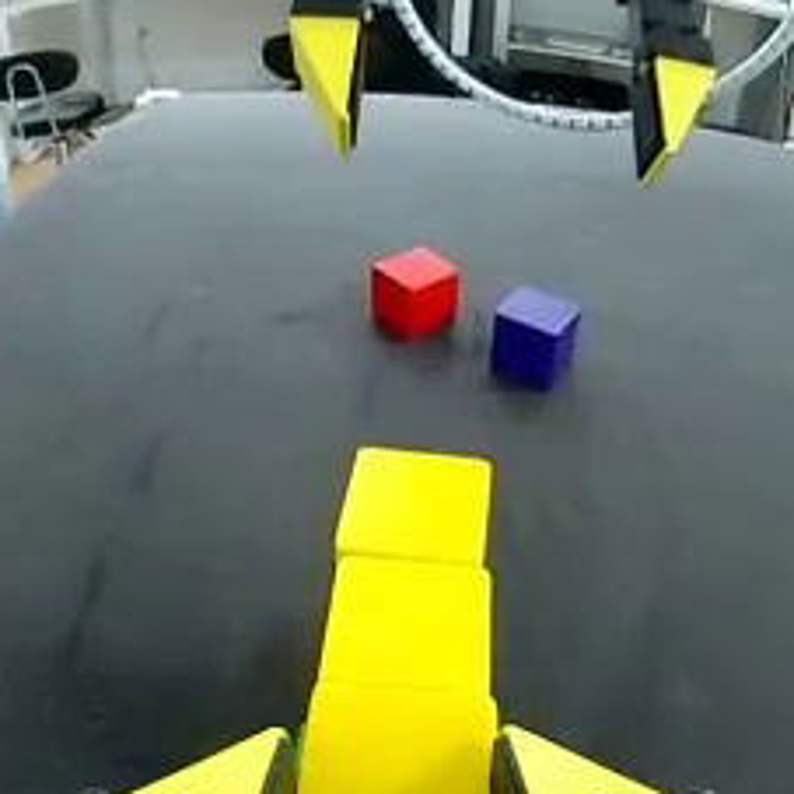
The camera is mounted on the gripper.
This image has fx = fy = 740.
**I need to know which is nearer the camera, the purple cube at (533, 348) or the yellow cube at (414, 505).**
the yellow cube

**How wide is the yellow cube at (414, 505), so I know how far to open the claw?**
approximately 3.0 centimeters

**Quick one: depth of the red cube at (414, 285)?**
approximately 33.7 centimeters

